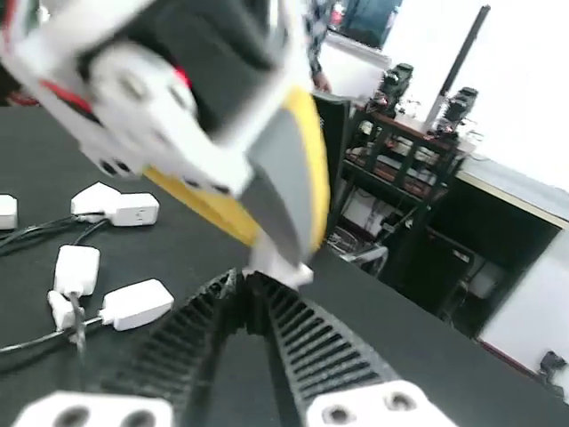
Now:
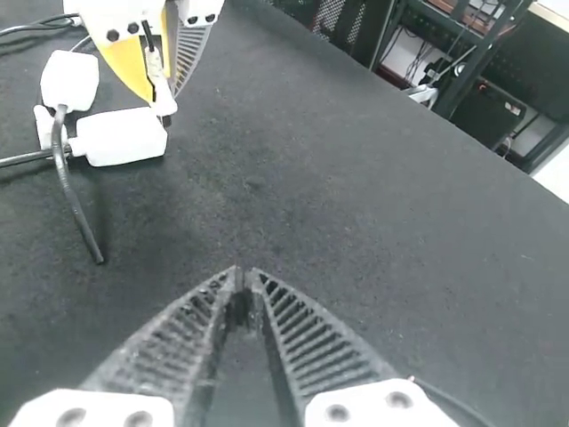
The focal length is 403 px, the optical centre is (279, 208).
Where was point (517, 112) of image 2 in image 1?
[467, 259]
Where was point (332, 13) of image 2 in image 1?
hidden
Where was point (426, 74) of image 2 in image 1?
[382, 227]
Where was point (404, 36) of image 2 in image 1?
[358, 195]
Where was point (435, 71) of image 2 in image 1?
[389, 224]
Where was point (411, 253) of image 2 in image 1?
hidden
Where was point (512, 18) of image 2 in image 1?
[445, 184]
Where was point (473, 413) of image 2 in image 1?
out of view
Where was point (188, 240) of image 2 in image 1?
hidden
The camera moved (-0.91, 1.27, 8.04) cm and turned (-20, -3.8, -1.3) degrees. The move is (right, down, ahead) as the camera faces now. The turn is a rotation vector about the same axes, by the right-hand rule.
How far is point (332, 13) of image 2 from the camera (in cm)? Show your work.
Same point in image 1: hidden, so can't triangulate
Depth: about 66.7 cm
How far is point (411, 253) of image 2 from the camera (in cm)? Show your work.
Same point in image 1: hidden, so can't triangulate
Depth: about 27.9 cm
